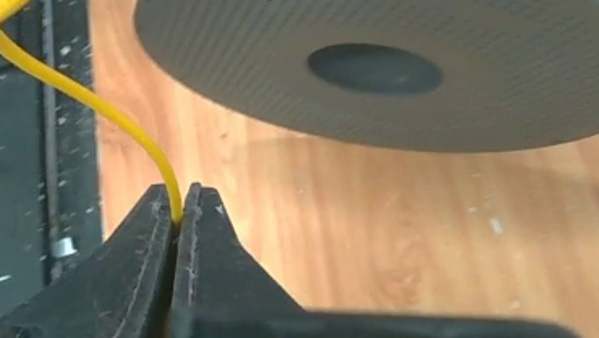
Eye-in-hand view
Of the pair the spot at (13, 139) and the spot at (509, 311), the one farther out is the spot at (13, 139).
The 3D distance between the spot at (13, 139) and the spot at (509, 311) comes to 30.2 cm.
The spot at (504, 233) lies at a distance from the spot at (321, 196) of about 9.2 cm.
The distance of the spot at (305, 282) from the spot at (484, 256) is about 8.9 cm.
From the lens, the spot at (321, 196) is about 38.1 cm away.
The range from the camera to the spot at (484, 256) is 35.9 cm.
